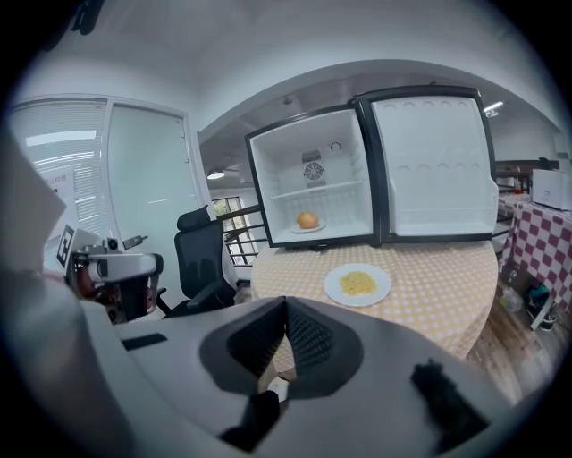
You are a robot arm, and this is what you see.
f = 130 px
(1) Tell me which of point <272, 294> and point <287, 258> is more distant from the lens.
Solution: point <287, 258>
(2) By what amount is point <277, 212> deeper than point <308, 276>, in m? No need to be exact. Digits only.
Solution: 0.21
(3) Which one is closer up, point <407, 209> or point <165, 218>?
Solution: point <407, 209>
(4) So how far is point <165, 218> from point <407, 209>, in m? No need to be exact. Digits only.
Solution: 1.68
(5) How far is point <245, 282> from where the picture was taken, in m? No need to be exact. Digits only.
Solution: 1.65
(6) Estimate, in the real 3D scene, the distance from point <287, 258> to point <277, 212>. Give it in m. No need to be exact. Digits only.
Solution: 0.20
